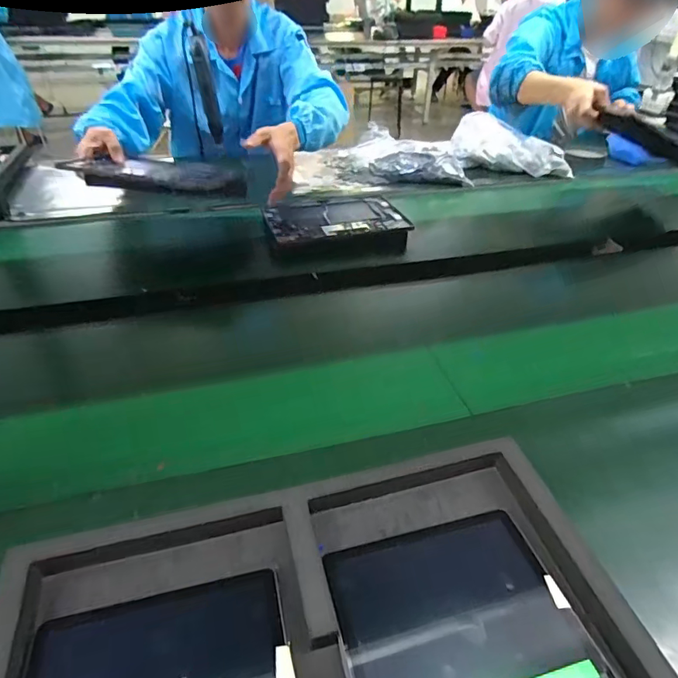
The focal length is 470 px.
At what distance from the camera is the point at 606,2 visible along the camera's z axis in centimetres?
114.5

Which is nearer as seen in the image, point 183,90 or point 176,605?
point 176,605

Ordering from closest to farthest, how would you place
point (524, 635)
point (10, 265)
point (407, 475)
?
point (524, 635) → point (407, 475) → point (10, 265)

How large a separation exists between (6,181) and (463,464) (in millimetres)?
1042

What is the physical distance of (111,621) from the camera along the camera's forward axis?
334mm

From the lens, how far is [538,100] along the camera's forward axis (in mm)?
1051

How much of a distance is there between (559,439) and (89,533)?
0.50 metres

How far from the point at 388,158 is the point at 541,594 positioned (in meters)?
0.93

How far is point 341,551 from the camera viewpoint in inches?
14.77

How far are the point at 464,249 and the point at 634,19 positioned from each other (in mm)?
664

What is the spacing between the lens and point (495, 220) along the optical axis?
4.140ft

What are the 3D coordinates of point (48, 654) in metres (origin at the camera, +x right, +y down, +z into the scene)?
(-0.193, 0.210, 0.311)

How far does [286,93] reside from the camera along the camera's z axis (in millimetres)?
1089

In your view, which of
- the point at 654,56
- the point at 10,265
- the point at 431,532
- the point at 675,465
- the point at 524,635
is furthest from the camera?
the point at 654,56

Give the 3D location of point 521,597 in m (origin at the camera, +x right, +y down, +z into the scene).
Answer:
(0.135, 0.191, 0.346)

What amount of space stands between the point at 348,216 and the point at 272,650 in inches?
27.95

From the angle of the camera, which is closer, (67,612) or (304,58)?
(67,612)

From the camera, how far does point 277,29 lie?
104.4 centimetres

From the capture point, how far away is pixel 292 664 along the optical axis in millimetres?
308

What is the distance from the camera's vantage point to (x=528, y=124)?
1.37 meters

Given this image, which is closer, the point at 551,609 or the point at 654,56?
the point at 551,609

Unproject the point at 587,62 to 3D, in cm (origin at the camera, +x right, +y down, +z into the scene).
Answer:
(68.2, -75.9, 128.5)

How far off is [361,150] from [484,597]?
93.7cm
